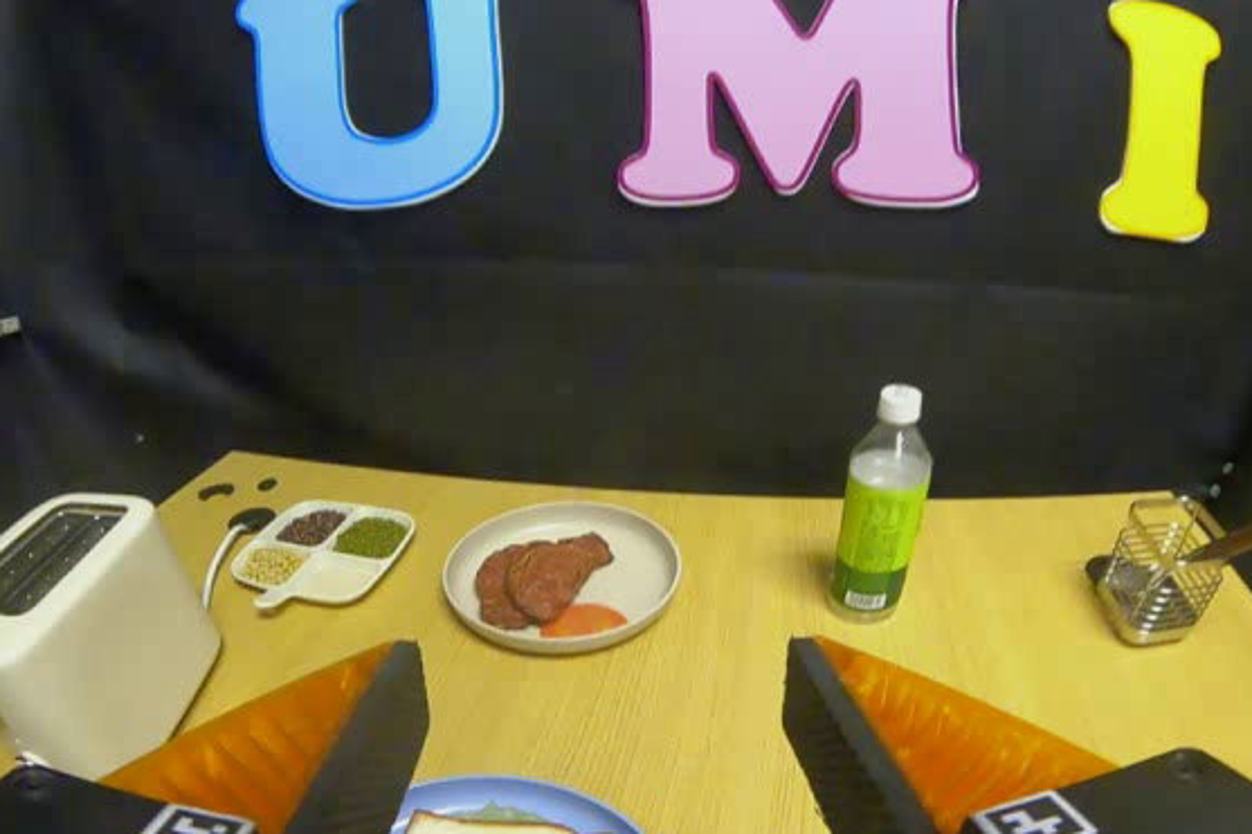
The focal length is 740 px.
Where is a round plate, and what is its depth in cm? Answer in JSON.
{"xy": [637, 583], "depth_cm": 60.5}
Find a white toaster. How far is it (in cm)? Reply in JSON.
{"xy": [66, 635], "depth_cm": 31.6}
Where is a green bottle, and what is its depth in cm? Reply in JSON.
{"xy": [886, 493], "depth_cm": 48.5}
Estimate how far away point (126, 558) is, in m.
0.39
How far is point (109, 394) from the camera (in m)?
0.90
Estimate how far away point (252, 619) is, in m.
0.56
